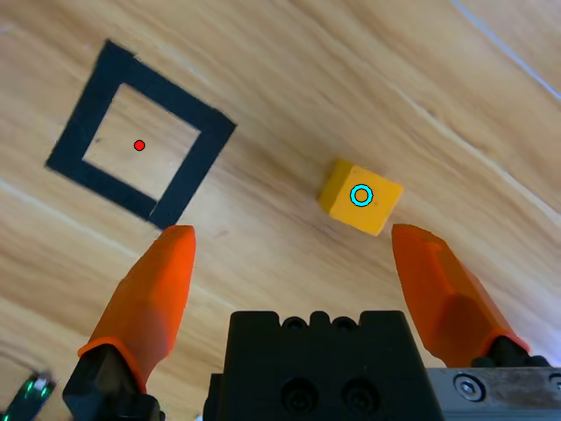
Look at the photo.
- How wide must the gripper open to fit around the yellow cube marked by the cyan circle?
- 5 cm
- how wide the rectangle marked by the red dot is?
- 10 cm
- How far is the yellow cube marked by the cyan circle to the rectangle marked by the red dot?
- 16 cm
